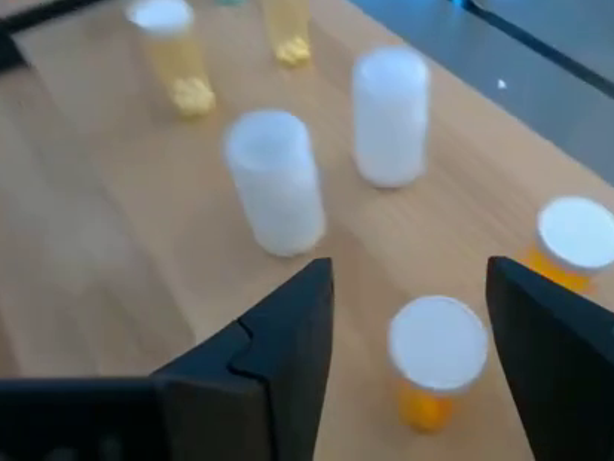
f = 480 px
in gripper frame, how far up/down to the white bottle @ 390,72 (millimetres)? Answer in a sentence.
For the arm to point straight at the white bottle @ 390,72, its up/down shift in the gripper frame is 33 mm up.
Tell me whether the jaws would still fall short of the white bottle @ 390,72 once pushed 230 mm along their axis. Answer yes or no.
no
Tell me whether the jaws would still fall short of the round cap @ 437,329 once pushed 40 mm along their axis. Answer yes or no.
no
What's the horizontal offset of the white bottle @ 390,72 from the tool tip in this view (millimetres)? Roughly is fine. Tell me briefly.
For the white bottle @ 390,72: 4 mm to the left.
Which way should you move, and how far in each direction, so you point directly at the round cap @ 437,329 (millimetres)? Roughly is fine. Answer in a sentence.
Go 7 mm to the right and 27 mm down.
